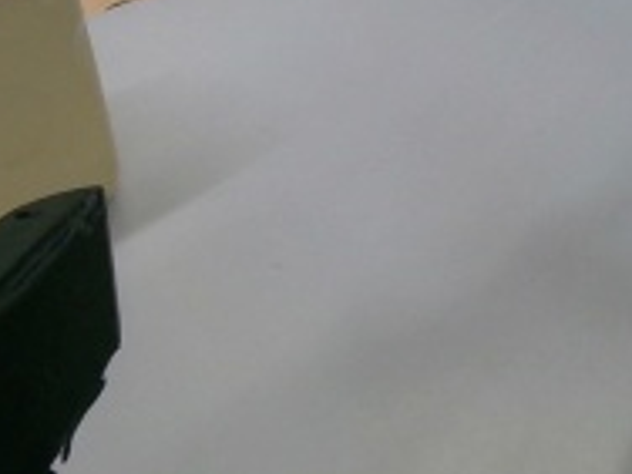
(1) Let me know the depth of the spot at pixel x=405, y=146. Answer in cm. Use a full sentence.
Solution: The spot at pixel x=405, y=146 appears at a camera distance of 33.7 cm.
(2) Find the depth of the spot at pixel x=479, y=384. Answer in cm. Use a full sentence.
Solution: The spot at pixel x=479, y=384 lies at roughly 25.3 cm from the camera.
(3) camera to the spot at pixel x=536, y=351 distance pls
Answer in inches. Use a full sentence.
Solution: Measured from the camera, the spot at pixel x=536, y=351 is 10.3 in away.
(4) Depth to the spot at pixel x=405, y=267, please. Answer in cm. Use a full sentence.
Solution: The spot at pixel x=405, y=267 has a depth from the camera of 28.9 cm.
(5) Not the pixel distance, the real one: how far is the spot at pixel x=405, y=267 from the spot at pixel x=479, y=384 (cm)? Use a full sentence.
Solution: A string stretched from the spot at pixel x=405, y=267 to the spot at pixel x=479, y=384 would measure 5.7 cm.
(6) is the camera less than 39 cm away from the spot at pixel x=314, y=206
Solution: yes
